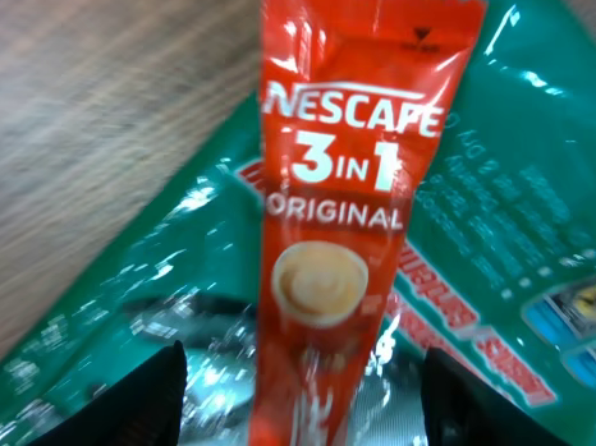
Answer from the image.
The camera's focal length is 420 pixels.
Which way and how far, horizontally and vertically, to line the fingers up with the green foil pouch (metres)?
0.054 m to the right and 0.022 m up

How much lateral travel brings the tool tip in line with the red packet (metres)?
0.010 m to the right

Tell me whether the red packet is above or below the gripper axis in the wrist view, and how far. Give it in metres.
0.068 m up

